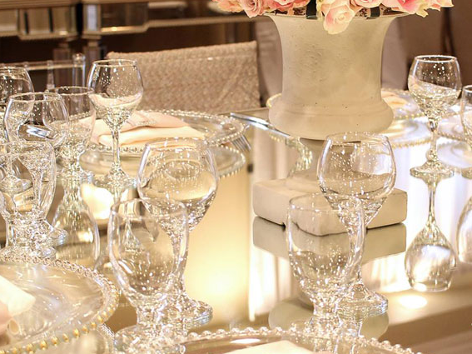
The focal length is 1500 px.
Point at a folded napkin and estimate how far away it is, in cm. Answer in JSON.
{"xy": [145, 129], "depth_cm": 278.3}
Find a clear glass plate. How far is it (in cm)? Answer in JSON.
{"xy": [199, 122], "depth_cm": 297.7}
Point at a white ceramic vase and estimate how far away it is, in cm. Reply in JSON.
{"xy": [330, 77], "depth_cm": 237.7}
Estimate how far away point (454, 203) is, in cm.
247.6
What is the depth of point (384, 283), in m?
2.149
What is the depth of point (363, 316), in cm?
204.1
